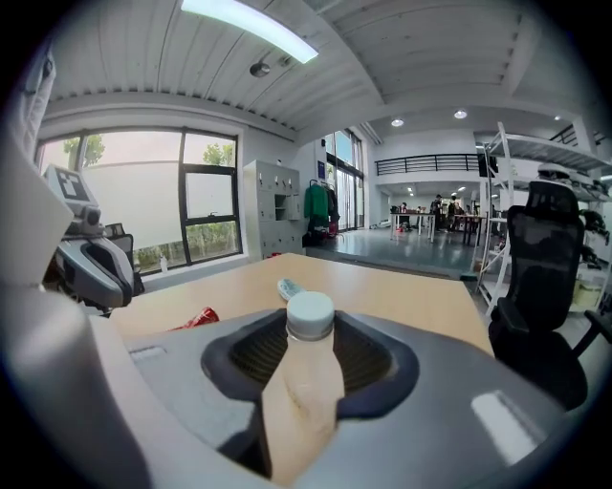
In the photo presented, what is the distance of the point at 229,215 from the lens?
2246 mm

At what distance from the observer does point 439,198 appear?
4.041 m

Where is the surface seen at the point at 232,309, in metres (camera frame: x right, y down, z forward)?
(-0.230, 0.203, 0.372)

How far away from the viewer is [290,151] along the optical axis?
267.8 centimetres

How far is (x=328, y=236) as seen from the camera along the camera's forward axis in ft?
11.633

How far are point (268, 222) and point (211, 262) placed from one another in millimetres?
1131

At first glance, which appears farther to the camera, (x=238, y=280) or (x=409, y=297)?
(x=238, y=280)

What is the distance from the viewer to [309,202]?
9.907ft

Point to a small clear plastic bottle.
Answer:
(305, 368)

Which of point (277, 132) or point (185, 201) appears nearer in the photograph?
point (185, 201)

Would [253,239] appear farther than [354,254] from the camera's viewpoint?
No

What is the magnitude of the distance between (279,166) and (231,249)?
1.649 m

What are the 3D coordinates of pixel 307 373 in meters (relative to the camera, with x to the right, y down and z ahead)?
(-0.006, 0.224, 0.193)

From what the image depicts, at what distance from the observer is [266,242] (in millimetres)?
2020

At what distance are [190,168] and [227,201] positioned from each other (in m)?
0.782

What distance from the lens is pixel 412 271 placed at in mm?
1794

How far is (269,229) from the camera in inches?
80.50

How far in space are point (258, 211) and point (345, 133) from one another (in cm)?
473.7
